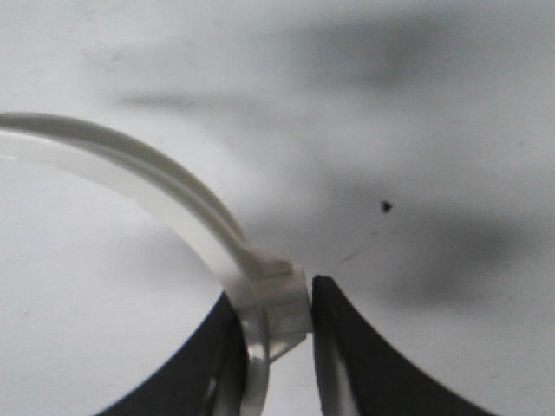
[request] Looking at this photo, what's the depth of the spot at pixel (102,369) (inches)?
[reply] 7.6 inches
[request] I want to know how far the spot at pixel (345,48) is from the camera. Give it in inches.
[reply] 6.5 inches
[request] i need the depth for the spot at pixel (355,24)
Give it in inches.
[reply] 6.4 inches
